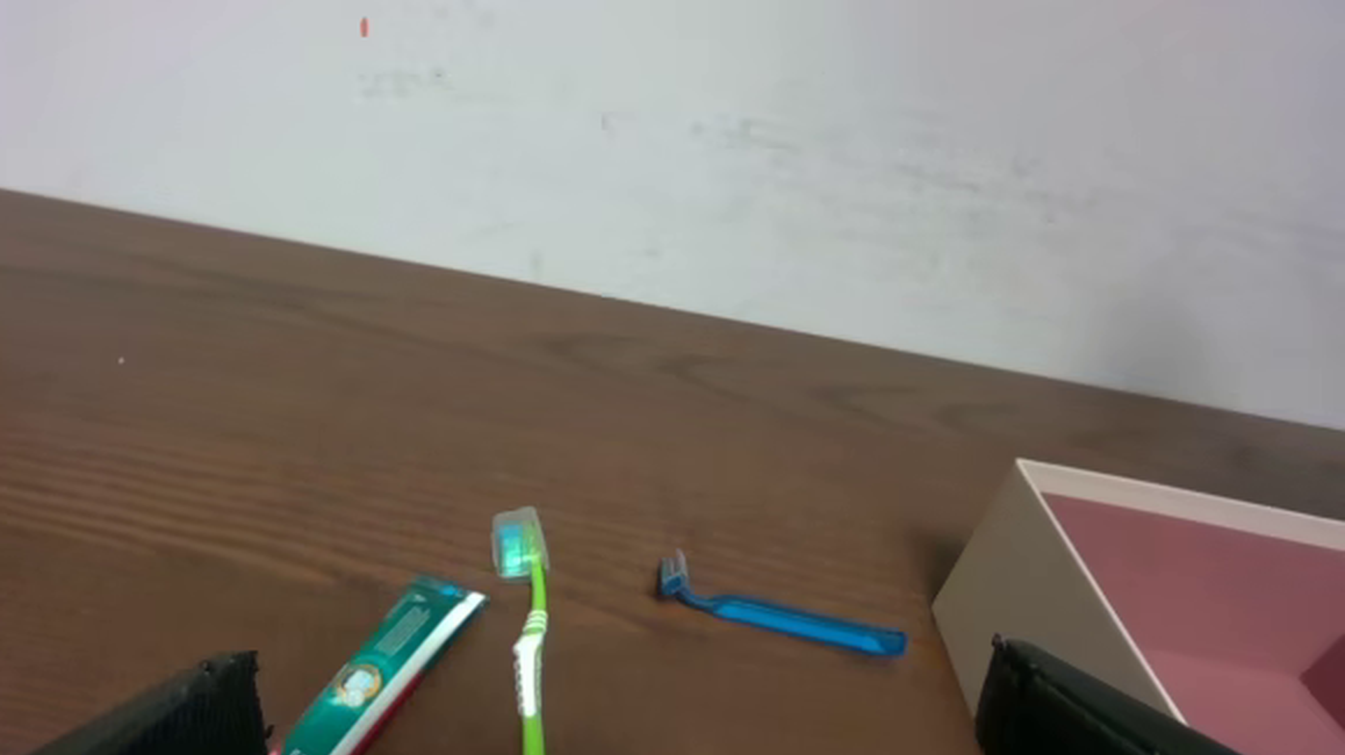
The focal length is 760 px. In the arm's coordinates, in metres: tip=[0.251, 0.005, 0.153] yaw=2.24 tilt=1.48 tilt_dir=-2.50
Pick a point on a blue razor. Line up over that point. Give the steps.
Blue razor: at (846, 635)
Going straight down, the gripper lands: below the image
Gap right in the image ≈ 0.139 m
Gap up in the image ≈ 0.167 m
Image right, in the arm's axes = (cos(yaw), sin(yaw)) = (cos(2.24), sin(2.24)) = (-0.620, 0.784)
Image up, in the arm's axes = (-sin(yaw), cos(yaw)) = (-0.784, -0.620)
Move = gap right × image right + gap up × image up = 0.139 × (-0.620, 0.784) + 0.167 × (-0.784, -0.620) = (-0.217, 0.005) m
Target = tip + move = (0.251, 0.005) + (-0.217, 0.005) = (0.034, 0.010) m
Distance to move = √((-0.217)² + 0.005²) = 0.217 m
Lined up before the move (within 0.02 m)? 0.217 ≥ 0.02, so no
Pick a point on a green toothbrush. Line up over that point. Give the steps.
Green toothbrush: at (521, 558)
Going straight down, the gripper lands: below the image
Gap right in the image ≈ -0.007 m
Gap up in the image ≈ 0.186 m
Image right, in the arm's axes = (cos(yaw), sin(yaw)) = (cos(2.24), sin(2.24)) = (-0.620, 0.784)
Image up, in the arm's axes = (-sin(yaw), cos(yaw)) = (-0.784, -0.620)
Move = gap right × image right + gap up × image up = -0.007 × (-0.620, 0.784) + 0.186 × (-0.784, -0.620) = (-0.141, -0.121) m
Target = tip + move = (0.251, 0.005) + (-0.141, -0.121) = (0.110, -0.116) m
Distance to move = √((-0.141)² + (-0.121)²) = 0.186 m
Lined up before the move (within 0.02 m)? 0.186 ≥ 0.02, so no
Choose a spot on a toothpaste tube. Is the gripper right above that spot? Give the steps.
Toothpaste tube: at (335, 730)
Going straight down, the gripper lands: below the image
Gap right in the image ≈ -0.058 m
Gap up in the image ≈ 0.088 m
Image right, in the arm's axes = (cos(yaw), sin(yaw)) = (cos(2.24), sin(2.24)) = (-0.620, 0.784)
Image up, in the arm's axes = (-sin(yaw), cos(yaw)) = (-0.784, -0.620)
Move = gap right × image right + gap up × image up = -0.058 × (-0.620, 0.784) + 0.088 × (-0.784, -0.620) = (-0.033, -0.100) m
Target = tip + move = (0.251, 0.005) + (-0.033, -0.100) = (0.218, -0.095) m
Distance to move = √((-0.033)² + (-0.100)²) = 0.105 m
Lined up (within 0.02 m)? 0.105 ≥ 0.02, so no
